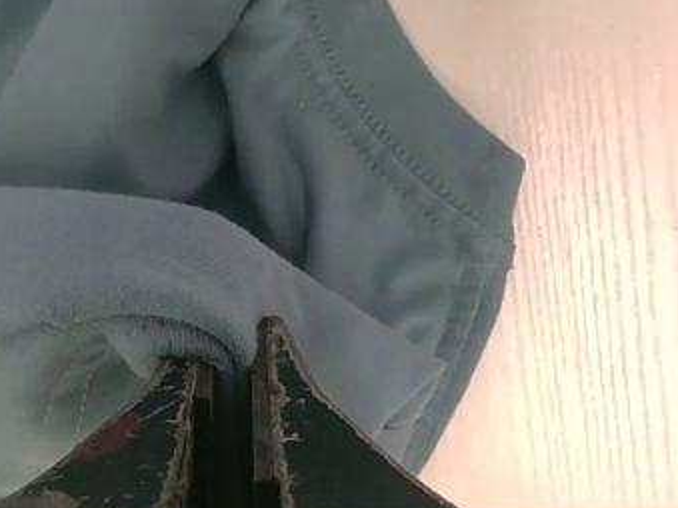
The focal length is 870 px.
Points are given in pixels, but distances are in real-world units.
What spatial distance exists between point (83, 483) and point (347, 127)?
153 millimetres

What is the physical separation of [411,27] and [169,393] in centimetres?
14.7

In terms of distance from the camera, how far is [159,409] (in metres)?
0.10

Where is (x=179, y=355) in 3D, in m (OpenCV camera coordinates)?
(-0.023, 0.014, 0.122)

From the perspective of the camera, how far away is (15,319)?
0.16 metres

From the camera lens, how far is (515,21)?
8.78 inches

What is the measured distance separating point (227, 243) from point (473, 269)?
0.08m

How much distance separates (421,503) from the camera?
0.258 ft

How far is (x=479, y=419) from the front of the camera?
9.31 inches

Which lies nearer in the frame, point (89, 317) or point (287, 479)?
point (287, 479)

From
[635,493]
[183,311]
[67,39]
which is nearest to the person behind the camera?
[183,311]

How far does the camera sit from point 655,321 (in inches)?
9.11

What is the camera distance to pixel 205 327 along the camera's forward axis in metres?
0.13

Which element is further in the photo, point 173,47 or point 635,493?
point 635,493

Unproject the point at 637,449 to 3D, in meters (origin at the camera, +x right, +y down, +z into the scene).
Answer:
(0.077, 0.051, 0.236)

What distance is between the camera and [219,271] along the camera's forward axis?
153 mm

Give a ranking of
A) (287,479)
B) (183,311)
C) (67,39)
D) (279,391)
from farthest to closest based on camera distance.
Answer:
(67,39) > (183,311) > (279,391) > (287,479)

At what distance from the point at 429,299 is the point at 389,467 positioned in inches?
5.47

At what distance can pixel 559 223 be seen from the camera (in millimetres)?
229

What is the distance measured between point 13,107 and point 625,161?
15.9 centimetres

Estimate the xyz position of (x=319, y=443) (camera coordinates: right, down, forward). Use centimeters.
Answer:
(-0.2, 2.0, 9.2)

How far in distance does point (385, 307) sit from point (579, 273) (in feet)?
0.17

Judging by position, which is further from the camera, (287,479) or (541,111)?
(541,111)
